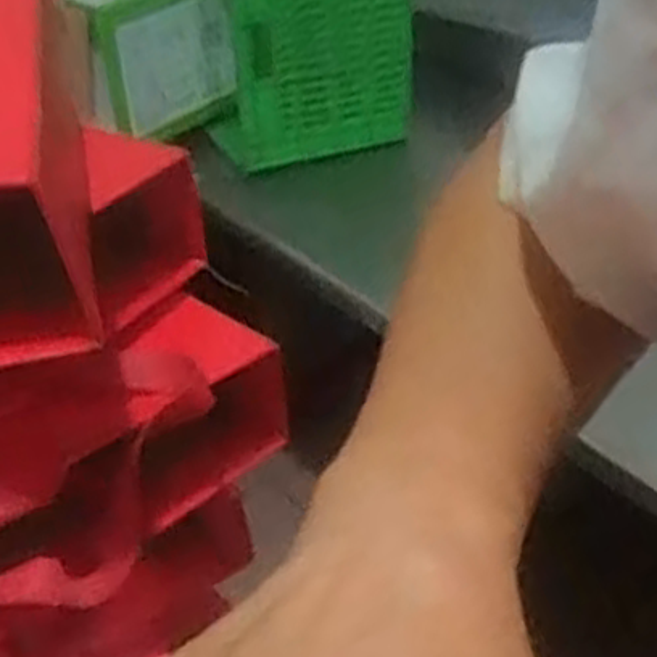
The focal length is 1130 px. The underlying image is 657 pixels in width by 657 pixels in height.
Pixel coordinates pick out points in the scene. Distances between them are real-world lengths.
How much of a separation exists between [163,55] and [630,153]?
3.687 ft

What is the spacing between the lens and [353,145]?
4.679 feet

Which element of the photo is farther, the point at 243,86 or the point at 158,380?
the point at 243,86

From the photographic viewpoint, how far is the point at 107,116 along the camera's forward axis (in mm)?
1315

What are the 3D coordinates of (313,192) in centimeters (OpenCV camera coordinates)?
(-1.9, -16.9, 141.4)

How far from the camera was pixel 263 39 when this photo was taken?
1.262 meters

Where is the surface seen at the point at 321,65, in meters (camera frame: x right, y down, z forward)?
(-0.008, -0.309, 1.341)

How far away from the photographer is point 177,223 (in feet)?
2.088

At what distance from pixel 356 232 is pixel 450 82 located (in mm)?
234

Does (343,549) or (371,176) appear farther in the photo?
(371,176)

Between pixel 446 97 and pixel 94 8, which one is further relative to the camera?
pixel 446 97

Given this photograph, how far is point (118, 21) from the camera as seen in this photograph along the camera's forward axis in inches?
49.37

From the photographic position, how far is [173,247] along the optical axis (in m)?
0.641

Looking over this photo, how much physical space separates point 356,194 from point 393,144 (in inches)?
3.14

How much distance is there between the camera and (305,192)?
1.408m

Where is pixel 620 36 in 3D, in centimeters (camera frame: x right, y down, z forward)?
(7.2, -7.2, 28.1)

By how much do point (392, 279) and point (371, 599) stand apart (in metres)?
1.228

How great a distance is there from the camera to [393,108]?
1.435 metres

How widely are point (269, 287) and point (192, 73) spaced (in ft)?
1.185

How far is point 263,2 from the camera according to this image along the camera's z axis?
1.227 metres

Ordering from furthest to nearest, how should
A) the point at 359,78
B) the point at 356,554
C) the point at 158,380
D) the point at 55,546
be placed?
the point at 359,78, the point at 158,380, the point at 55,546, the point at 356,554

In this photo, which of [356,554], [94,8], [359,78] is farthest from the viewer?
[359,78]

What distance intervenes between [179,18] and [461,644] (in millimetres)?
1176
